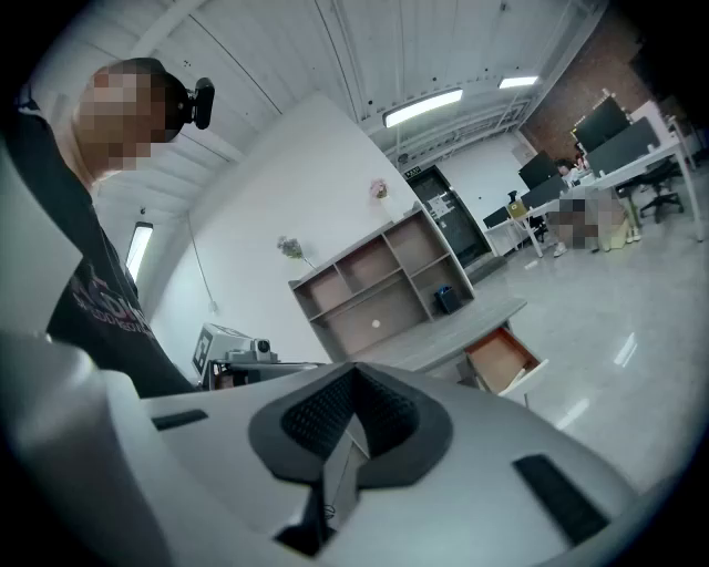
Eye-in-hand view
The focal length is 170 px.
Point [440, 156] lies at roughly 2.747 metres from the camera.
Of the two, point [275, 260] and point [462, 296], the farther is point [275, 260].
Comparing how far point [203, 224] and point [336, 143] are from the camera, the farther is point [203, 224].
The range from the camera to point [371, 326] is 0.972 metres.
Point [445, 209] lies at roughly 3.074 metres from the camera.
